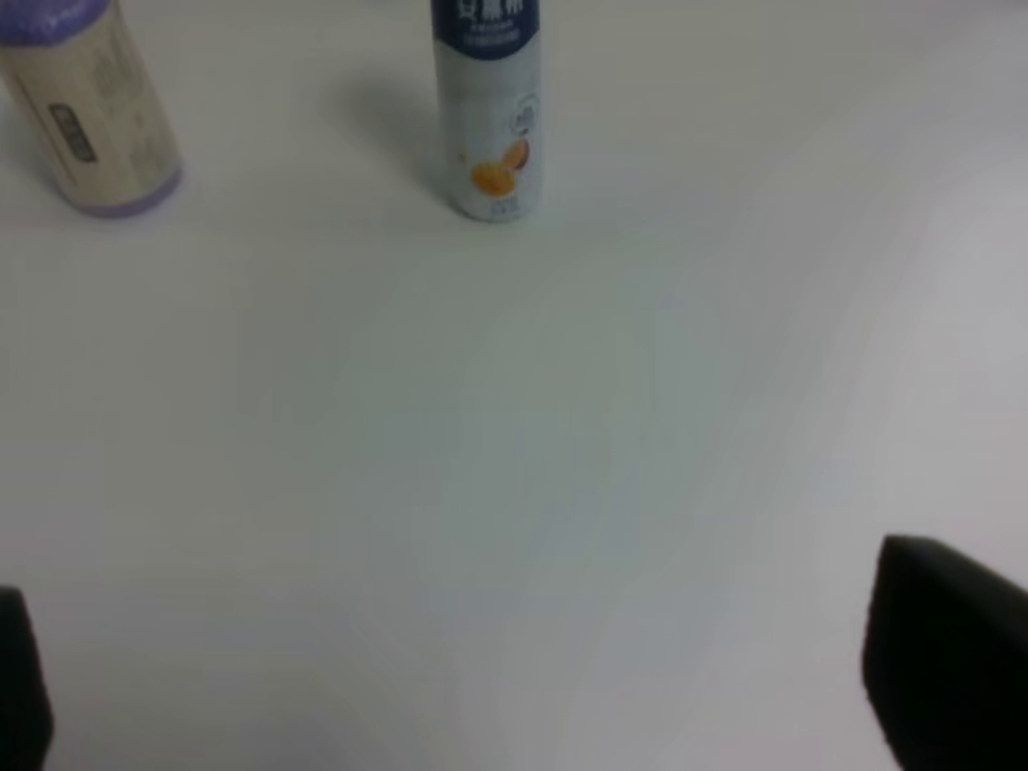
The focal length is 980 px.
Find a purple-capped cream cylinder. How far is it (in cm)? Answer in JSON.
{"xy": [73, 71], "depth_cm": 42.2}
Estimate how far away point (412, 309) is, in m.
0.465
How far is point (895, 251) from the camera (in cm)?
47.6
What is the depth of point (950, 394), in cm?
43.0
